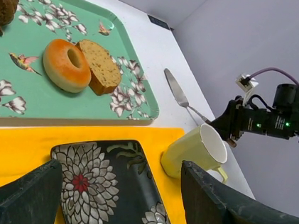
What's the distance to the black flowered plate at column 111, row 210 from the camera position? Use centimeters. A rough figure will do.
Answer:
40 centimeters
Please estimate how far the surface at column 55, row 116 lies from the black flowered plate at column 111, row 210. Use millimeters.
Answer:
169 millimeters
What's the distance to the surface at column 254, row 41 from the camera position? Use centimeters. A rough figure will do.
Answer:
89 centimeters
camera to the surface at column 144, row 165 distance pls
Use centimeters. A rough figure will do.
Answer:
49 centimeters
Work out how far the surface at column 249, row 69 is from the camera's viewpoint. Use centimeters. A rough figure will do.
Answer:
89 centimeters
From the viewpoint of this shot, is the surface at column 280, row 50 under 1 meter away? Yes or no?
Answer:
yes
